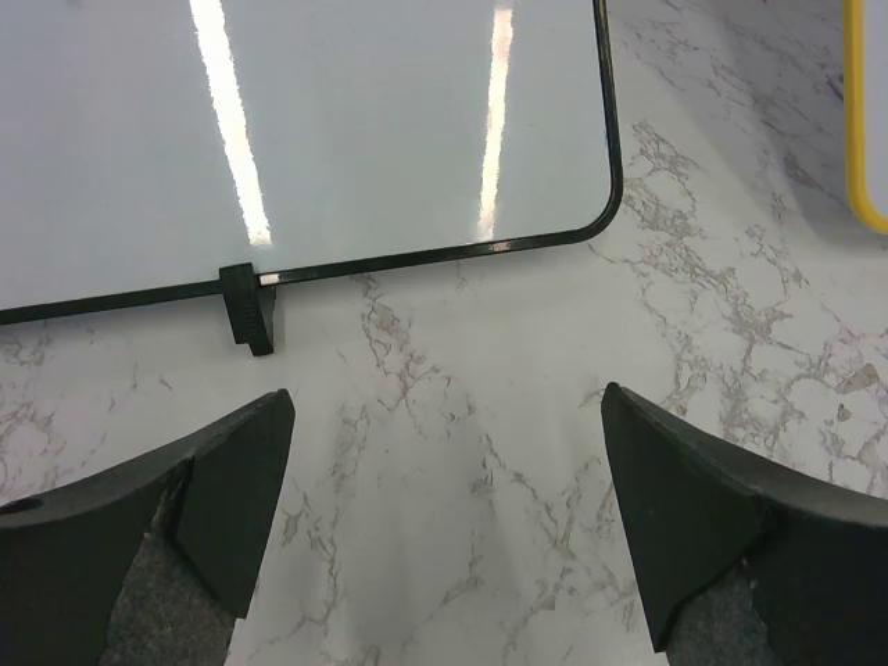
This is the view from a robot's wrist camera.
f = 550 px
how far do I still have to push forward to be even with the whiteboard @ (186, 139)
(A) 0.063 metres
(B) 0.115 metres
(B) 0.115 metres
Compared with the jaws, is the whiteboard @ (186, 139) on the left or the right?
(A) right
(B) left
(B) left
